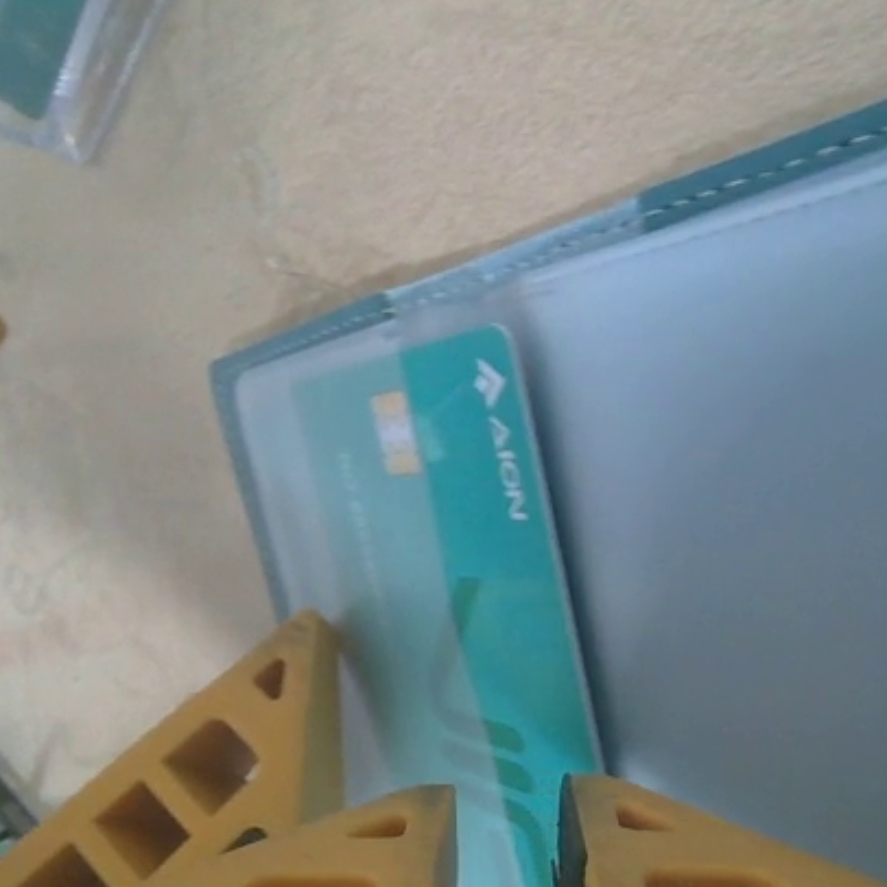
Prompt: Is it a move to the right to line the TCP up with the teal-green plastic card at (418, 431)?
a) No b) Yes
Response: a

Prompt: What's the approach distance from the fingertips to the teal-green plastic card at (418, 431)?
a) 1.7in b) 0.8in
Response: a

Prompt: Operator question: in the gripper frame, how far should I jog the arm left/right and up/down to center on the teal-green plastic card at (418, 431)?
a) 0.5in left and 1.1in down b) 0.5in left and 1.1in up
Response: b

